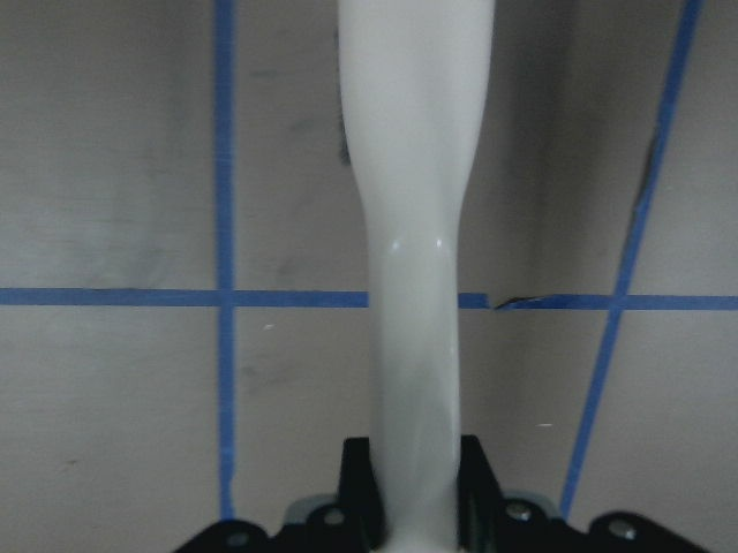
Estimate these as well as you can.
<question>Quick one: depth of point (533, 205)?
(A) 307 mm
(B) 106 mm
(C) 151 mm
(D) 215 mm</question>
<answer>A</answer>
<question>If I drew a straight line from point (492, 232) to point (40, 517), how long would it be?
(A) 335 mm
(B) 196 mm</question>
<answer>A</answer>
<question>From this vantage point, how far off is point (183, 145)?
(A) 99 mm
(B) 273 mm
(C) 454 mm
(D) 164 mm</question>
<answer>B</answer>
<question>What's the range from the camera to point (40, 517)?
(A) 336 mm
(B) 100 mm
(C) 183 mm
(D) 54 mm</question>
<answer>A</answer>
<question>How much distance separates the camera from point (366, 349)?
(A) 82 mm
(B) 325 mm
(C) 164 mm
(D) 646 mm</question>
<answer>B</answer>
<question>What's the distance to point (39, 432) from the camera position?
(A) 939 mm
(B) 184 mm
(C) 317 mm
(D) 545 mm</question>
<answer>C</answer>
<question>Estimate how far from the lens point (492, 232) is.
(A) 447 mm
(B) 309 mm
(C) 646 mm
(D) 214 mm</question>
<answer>B</answer>
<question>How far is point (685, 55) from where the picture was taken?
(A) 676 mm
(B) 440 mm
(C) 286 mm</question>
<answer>C</answer>
